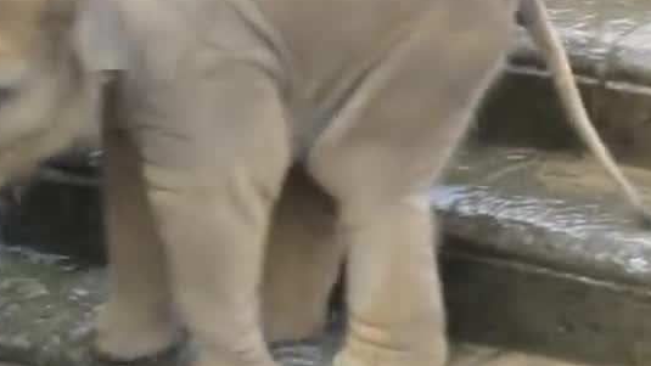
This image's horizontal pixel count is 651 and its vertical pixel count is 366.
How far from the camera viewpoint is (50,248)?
414 inches

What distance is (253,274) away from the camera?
9.05 meters

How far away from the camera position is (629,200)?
941cm

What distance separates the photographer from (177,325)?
959 centimetres

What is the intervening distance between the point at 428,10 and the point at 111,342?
109 centimetres

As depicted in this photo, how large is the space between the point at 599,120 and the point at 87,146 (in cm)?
151

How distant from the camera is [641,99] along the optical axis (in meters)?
9.89

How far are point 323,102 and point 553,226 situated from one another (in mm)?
658

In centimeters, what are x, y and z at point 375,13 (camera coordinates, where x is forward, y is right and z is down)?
(880, 8, -27)

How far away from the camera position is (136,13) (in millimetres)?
8545

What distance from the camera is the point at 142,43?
8577 millimetres

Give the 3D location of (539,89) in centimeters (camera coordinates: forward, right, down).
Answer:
(1004, 40, -17)

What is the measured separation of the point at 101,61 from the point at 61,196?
1995mm

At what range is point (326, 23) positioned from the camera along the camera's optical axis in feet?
28.9

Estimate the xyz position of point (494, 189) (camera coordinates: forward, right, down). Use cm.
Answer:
(978, 30, 1)

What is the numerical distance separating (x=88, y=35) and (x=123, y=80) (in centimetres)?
29

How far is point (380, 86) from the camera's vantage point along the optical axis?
8882 millimetres

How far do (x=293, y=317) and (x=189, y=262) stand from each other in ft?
2.23
